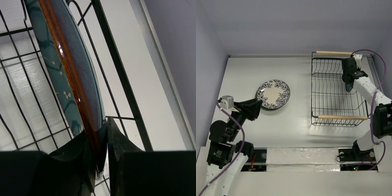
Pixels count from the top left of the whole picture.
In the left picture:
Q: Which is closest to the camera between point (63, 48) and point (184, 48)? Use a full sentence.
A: Point (63, 48) and point (184, 48) differ in depth, and the closer of them is point (63, 48).
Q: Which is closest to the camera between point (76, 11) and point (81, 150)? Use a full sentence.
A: Point (76, 11) and point (81, 150) differ in depth, and the closer of them is point (81, 150).
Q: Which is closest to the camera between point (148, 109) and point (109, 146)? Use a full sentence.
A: Point (148, 109) and point (109, 146) differ in depth, and the closer of them is point (109, 146).
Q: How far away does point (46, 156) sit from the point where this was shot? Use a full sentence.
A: Point (46, 156) sits 0.034 meters from the camera.
